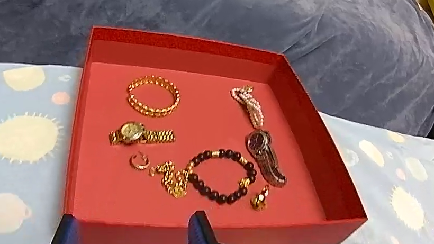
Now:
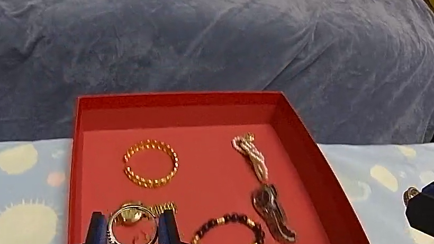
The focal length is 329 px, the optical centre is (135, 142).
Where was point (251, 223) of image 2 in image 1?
[244, 161]
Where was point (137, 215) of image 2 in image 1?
[137, 135]
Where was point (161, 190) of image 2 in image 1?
[161, 119]
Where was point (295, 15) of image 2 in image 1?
[302, 3]
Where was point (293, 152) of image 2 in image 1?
[288, 109]
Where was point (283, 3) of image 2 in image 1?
out of view
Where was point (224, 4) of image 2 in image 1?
out of view
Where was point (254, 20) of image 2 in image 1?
[262, 1]
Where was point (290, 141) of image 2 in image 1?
[286, 99]
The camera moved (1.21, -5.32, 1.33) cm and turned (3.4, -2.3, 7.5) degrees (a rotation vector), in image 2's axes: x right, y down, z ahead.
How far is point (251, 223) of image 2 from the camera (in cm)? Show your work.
Match in image 1: (244, 161)
Lens distortion: too large to triangulate
Depth by eye ~ 28.3 cm
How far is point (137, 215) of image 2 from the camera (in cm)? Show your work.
Match in image 1: (137, 135)
Lens distortion: small
Without the rotation = (137, 135) rotated by (-3.4, 2.3, -7.5) degrees = (151, 153)
Shift in y = 153 - 215 = -62 px
Pixels from centre = 153 - 142 = 11 px
Depth = (focal length * move down - pixels from centre * move ahead) / shift = (329 * (-5.32) - 11 * 1.33) / (-62) = (-1750.28 - 14.63) / (-62) = -1764.91 / (-62) = 28.5 cm
